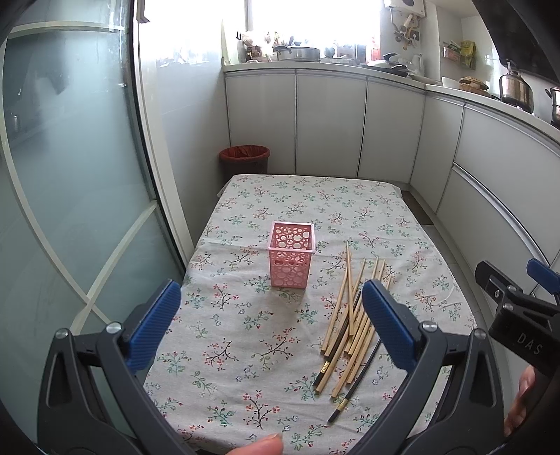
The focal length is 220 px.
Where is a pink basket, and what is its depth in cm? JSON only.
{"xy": [284, 267], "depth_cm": 36.0}
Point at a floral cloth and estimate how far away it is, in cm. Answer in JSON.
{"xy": [238, 362], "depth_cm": 26.8}
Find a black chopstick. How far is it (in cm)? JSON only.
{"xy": [364, 370], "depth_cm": 24.3}
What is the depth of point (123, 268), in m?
0.300
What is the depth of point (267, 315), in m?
0.342
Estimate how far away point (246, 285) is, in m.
0.396
